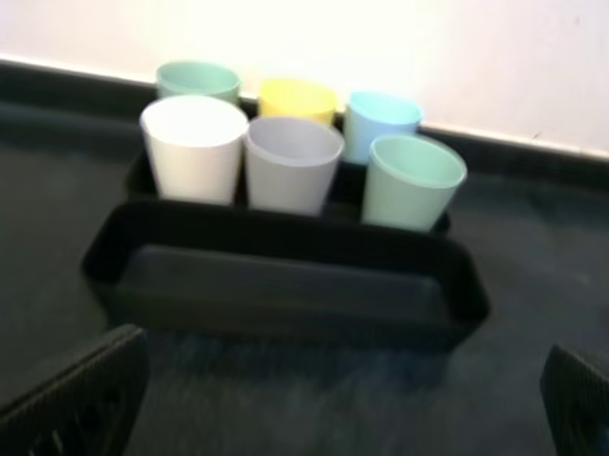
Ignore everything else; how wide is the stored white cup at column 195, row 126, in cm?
6.7 cm
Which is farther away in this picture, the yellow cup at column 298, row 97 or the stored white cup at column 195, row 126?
the yellow cup
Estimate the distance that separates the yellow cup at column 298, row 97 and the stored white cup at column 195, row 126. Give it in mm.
111 mm
